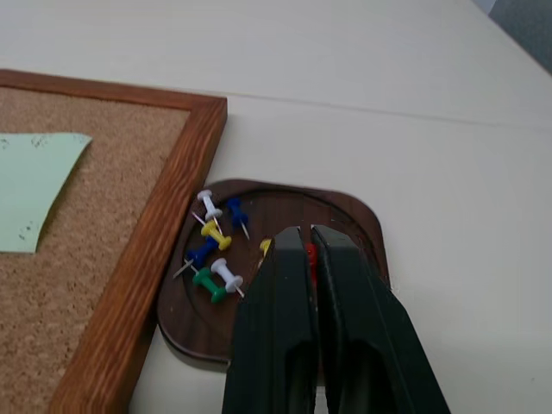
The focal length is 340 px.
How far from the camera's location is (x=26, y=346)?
0.109 meters

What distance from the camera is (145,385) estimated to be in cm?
11.3

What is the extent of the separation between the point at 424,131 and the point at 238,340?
0.223 metres

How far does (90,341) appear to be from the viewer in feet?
0.360

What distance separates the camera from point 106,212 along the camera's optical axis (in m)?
0.148

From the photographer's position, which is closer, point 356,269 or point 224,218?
point 356,269

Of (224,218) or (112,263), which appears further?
(224,218)

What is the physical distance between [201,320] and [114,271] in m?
0.038

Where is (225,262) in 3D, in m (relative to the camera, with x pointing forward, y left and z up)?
(0.138, 0.019, -0.022)

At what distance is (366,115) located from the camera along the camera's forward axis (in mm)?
242

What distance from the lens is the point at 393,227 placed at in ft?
0.565

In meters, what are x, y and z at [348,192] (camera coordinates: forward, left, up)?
(0.186, -0.042, 0.008)

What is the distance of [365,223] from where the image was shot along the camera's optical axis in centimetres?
15.9

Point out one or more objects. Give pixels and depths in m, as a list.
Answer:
- tray [353,216]: 0.161 m

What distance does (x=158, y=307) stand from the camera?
0.401ft

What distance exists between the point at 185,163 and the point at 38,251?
7.2cm

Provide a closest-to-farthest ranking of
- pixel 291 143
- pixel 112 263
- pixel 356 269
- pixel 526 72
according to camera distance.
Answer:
pixel 356 269
pixel 112 263
pixel 291 143
pixel 526 72

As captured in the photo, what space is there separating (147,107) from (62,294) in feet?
0.401
